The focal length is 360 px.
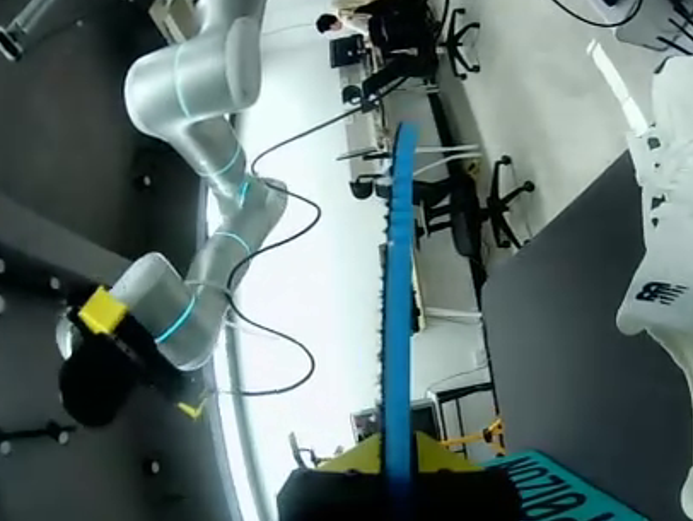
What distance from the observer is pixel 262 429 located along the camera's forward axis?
310.1cm

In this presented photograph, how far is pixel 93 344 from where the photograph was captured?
25.1 cm

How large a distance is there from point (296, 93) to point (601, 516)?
14.537 ft

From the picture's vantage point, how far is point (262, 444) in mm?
3067

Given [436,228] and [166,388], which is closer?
[166,388]

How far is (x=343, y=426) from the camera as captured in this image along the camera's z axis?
300.2 cm

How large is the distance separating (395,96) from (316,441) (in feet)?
11.866

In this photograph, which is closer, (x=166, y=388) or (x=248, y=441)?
(x=166, y=388)

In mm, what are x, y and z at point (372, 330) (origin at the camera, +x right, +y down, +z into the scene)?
(235, 625, 3184)

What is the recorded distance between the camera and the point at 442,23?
275.3cm

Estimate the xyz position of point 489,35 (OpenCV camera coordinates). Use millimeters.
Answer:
(949, -1685, 2099)

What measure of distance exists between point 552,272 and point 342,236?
297.6 cm

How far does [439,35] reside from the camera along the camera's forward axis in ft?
9.168

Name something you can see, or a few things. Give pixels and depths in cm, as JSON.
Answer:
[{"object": "insole", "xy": [400, 318], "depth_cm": 9.3}]

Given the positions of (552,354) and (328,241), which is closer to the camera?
(552,354)

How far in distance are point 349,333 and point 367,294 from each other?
1.297 feet

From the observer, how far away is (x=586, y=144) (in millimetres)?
1338

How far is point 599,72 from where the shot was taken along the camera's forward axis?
3.572 feet
